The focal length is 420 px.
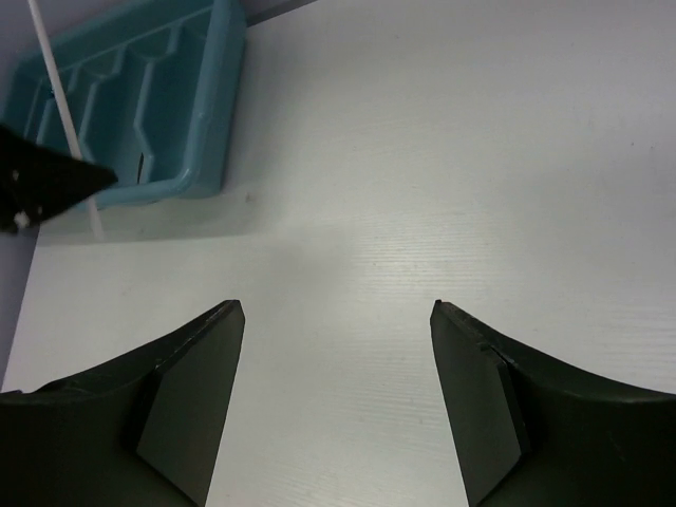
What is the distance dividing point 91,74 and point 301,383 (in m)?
0.62

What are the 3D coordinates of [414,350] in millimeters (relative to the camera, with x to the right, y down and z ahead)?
(68, 84, 354)

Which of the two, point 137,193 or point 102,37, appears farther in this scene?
point 102,37

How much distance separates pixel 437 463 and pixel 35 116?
0.83 m

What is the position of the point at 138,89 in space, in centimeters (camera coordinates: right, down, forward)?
(-29.3, -24.4, 61.9)

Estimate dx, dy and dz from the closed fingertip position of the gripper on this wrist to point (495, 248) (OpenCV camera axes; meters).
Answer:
(0.133, -0.023, 0.192)

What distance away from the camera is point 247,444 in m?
0.41

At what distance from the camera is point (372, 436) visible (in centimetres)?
35.4

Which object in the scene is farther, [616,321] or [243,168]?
[243,168]

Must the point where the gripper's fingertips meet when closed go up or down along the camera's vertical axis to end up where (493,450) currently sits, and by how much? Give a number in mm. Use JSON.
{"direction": "down", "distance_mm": 22}

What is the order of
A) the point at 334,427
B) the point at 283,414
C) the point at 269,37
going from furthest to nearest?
the point at 269,37 > the point at 283,414 > the point at 334,427

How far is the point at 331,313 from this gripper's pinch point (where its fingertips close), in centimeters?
25.6

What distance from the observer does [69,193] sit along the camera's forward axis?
13.12 inches

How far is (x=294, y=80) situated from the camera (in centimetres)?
50.3

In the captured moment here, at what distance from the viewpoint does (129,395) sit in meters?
0.07

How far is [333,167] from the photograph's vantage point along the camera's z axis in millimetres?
442

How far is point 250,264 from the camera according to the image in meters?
0.47

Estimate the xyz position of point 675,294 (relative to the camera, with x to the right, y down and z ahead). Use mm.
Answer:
(230, 28, 277)

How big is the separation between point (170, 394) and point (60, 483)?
30 mm

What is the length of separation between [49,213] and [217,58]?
0.24 meters

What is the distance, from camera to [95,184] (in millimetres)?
353

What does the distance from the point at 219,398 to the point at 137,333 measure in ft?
1.54

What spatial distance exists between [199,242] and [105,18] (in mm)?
365

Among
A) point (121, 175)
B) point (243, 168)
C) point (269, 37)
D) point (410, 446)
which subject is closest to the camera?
point (410, 446)

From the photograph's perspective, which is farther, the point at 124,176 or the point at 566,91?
the point at 124,176

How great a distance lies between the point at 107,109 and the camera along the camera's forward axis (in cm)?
59.0

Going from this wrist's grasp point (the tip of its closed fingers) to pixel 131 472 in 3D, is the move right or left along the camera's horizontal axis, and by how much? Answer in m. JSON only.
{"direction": "left", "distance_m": 0.035}
